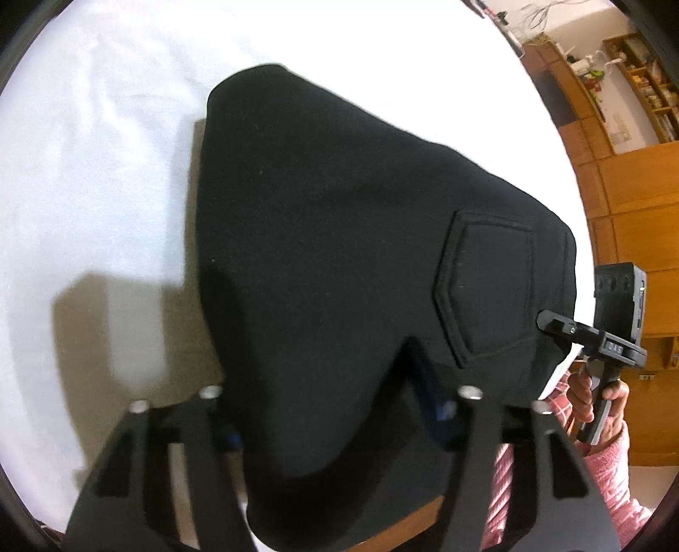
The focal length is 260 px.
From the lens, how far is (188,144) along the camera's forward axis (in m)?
0.09

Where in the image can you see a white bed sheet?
[93,178]

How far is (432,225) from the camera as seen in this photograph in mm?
128

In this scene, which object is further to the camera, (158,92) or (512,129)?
(512,129)

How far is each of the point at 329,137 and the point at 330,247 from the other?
0.05m

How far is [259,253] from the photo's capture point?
9.5 cm

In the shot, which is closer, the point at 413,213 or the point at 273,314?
the point at 273,314

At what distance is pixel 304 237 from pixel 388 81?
6.05 inches

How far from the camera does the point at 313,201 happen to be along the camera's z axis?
10.5 cm

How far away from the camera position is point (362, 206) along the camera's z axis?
114 mm

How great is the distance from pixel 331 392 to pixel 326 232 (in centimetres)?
6.4

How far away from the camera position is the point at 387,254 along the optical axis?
11.7 cm

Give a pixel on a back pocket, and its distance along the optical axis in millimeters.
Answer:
[488,289], 143 millimeters

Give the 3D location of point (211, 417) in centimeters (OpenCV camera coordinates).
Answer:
(-4.1, 4.4, 7.1)

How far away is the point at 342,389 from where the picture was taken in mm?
98

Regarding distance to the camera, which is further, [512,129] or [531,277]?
[512,129]

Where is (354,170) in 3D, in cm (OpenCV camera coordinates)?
(0.7, -5.1, 11.2)

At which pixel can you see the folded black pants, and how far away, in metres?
(340, 234), 0.109 metres

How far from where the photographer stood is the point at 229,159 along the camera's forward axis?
0.10 meters

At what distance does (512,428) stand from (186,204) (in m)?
0.15
